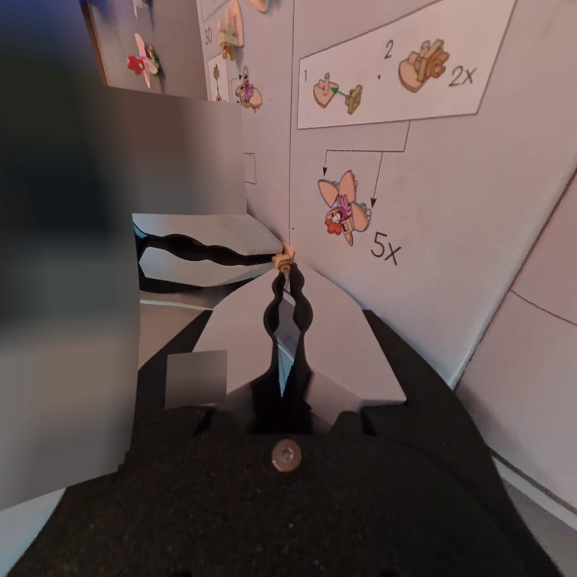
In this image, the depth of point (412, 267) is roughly 8.6 cm.
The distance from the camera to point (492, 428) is 7.9 cm.
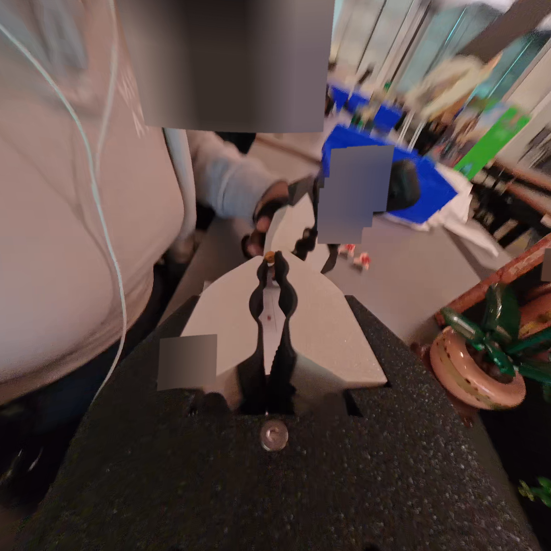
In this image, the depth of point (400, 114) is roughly 135.9 cm.
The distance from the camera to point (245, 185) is 29.8 cm.
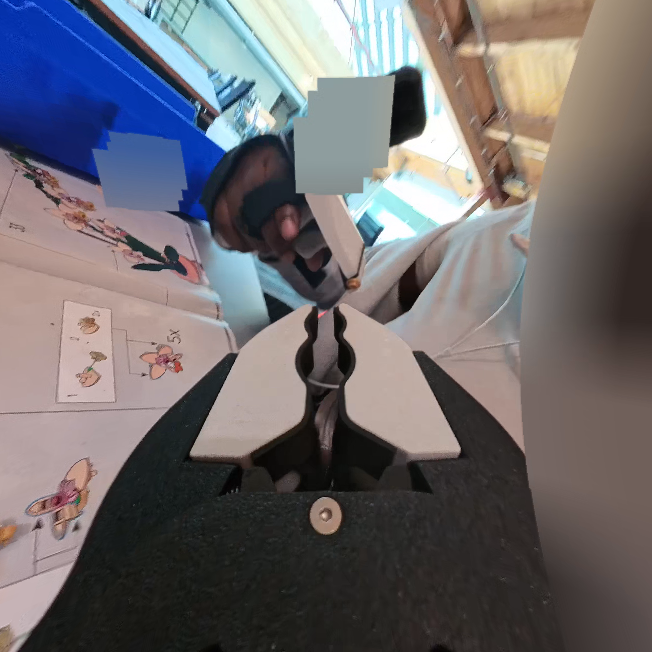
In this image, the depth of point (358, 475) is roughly 20.4 cm.
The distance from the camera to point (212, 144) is 32.1 cm.
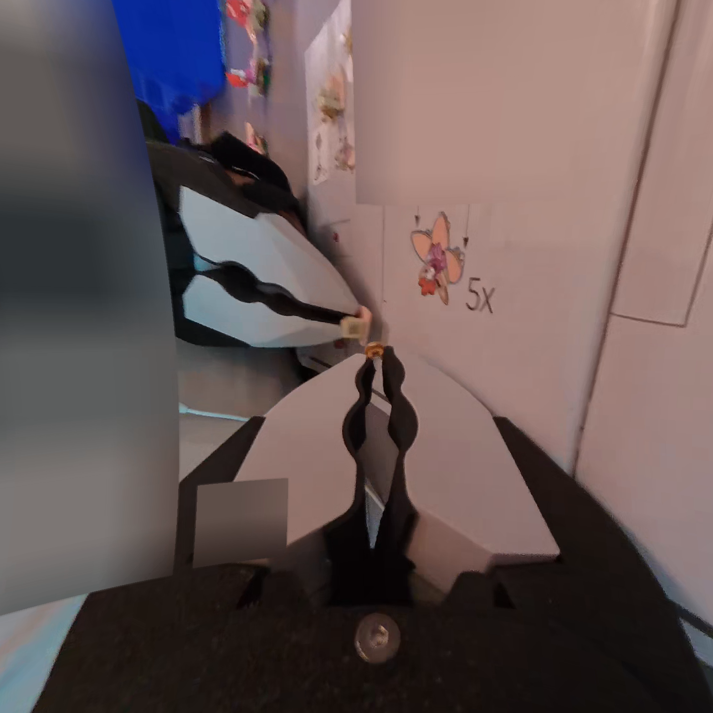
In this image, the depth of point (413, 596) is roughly 13.8 cm.
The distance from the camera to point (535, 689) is 4.0 cm.
